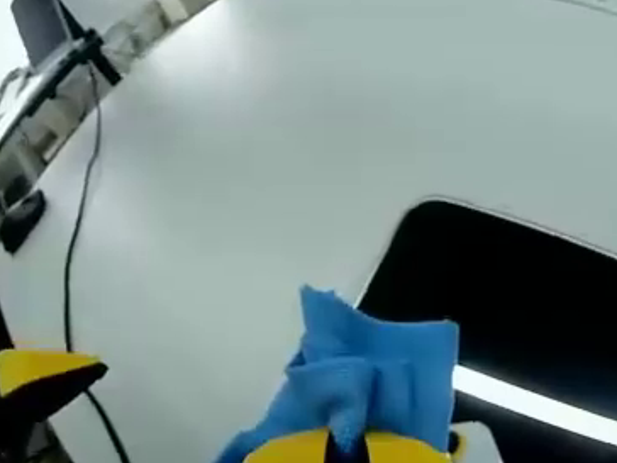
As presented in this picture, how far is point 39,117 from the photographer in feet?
8.71

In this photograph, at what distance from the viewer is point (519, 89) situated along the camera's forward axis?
0.20 metres

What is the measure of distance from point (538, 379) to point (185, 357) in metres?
0.17

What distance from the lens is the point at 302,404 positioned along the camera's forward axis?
0.11m

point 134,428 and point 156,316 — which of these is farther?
point 156,316

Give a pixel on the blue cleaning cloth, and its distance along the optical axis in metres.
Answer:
(361,373), 0.103 metres

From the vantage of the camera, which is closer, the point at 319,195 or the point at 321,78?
the point at 319,195

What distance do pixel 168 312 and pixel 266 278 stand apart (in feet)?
0.22

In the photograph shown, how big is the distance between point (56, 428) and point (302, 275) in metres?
0.21

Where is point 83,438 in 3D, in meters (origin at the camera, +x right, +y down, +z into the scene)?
(-0.148, 0.126, 0.167)

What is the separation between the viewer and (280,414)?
0.11 meters

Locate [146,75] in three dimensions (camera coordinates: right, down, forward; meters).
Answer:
(-0.251, -0.247, 0.479)

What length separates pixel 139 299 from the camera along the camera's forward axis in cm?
21.0

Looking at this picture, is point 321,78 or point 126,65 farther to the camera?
point 126,65

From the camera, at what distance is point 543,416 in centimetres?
9.7

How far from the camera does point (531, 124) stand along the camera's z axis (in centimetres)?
17.7

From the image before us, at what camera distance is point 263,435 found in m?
0.11

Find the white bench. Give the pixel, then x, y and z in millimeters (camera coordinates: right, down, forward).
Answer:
(327, 94), at (14, -104, 257)

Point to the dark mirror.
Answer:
(582, 365)

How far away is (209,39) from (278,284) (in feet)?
1.44
